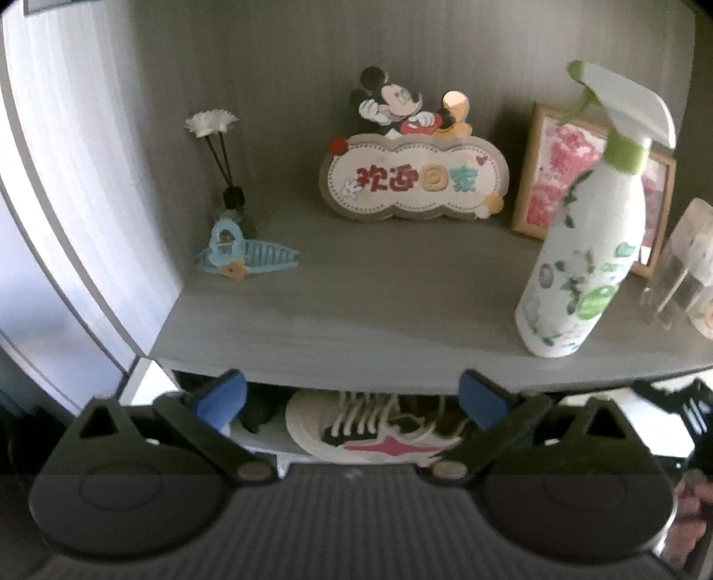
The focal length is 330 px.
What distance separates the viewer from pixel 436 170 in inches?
14.35

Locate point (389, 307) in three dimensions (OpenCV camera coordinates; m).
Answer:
(0.031, 0.008, 0.307)

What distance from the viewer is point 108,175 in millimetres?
201

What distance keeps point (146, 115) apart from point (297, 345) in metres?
0.259

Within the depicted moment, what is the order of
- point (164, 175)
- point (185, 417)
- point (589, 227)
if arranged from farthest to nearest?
point (164, 175) > point (589, 227) > point (185, 417)

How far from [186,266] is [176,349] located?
3.94 inches

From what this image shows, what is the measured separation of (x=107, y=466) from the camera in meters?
0.049

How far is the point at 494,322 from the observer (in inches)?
11.44

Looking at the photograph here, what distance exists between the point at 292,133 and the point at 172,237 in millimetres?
234

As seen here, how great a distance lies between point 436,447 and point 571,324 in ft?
0.711

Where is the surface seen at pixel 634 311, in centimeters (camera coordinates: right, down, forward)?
(32.7, 1.4, 28.7)

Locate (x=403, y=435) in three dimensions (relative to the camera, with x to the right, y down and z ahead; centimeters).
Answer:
(5.4, 15.5, 35.5)

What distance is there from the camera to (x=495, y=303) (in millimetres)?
306

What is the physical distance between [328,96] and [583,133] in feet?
1.098

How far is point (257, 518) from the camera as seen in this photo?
4.5 cm

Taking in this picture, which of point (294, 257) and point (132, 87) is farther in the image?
point (294, 257)

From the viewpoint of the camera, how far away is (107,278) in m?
0.216

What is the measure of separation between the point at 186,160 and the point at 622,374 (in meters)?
0.500

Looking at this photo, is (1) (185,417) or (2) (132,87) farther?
(2) (132,87)

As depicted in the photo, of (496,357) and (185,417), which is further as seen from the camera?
(496,357)

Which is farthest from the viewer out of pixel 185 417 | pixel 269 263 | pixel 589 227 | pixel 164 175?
pixel 269 263

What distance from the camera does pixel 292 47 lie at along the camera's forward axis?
33.4cm

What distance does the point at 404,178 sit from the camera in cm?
37.0
